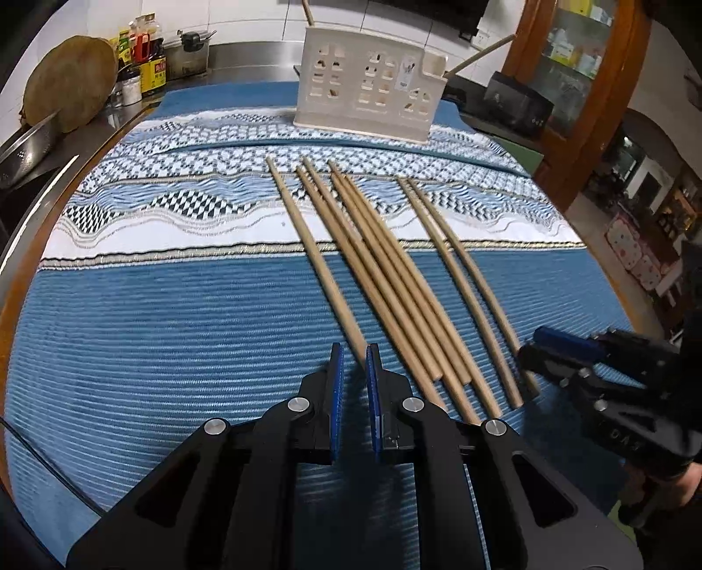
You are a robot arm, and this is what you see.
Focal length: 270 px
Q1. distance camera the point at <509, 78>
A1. about 78.9cm

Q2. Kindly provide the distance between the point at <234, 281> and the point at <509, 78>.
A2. about 135.3cm

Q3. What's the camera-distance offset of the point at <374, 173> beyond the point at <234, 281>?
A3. about 11.1cm

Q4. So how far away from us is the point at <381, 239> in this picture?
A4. about 19.7cm

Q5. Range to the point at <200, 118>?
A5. about 30.4cm

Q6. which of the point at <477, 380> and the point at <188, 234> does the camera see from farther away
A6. the point at <188, 234>

